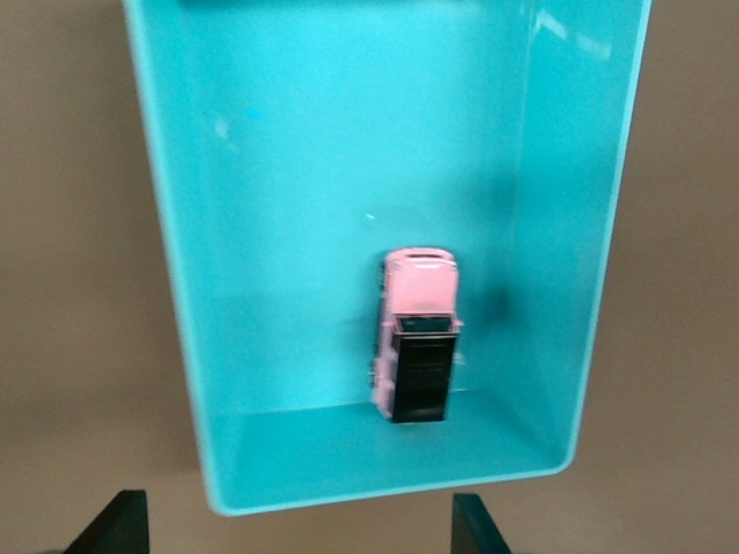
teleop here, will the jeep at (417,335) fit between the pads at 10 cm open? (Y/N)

Y

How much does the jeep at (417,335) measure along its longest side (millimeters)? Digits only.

130

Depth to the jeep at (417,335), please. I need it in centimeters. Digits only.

36.0

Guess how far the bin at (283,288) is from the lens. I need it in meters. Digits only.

0.382

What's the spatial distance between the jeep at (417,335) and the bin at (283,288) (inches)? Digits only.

4.1

